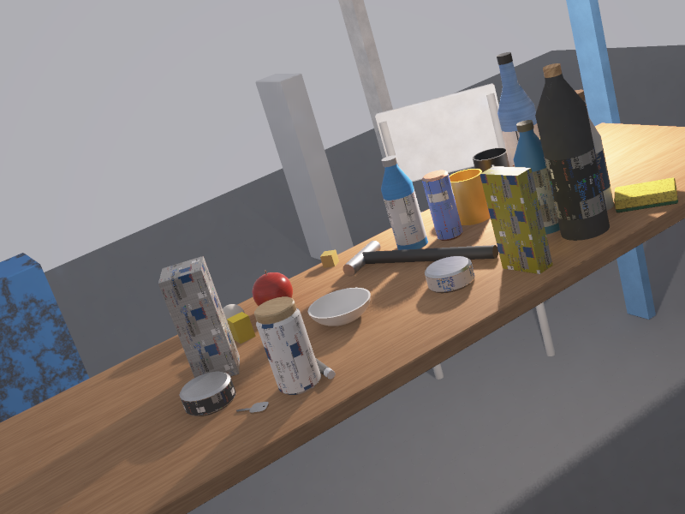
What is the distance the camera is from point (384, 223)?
4.805 metres

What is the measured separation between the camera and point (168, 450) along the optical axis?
54.28 inches

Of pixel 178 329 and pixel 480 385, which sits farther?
pixel 480 385

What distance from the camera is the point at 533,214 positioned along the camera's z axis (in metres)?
1.552

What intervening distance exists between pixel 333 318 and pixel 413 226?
0.342 metres

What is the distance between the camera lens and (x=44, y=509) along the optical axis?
1322 mm

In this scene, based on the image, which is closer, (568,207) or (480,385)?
(568,207)

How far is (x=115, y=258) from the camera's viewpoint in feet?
18.444

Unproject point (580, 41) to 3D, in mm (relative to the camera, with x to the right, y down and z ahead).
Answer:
(731, -660, 2837)

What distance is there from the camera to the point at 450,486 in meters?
2.571

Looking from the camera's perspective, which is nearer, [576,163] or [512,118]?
[576,163]

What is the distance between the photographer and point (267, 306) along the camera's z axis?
1411 mm

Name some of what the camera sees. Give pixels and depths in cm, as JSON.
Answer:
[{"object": "box", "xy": [516, 218], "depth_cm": 156.2}, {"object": "mug", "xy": [469, 196], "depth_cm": 186.8}]

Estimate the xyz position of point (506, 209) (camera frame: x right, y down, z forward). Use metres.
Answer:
(0.278, -0.081, 1.571)

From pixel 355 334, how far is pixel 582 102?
0.560 m

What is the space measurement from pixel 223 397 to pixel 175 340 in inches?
13.94

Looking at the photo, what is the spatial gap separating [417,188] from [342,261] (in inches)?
131.66

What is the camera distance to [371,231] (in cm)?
473.8
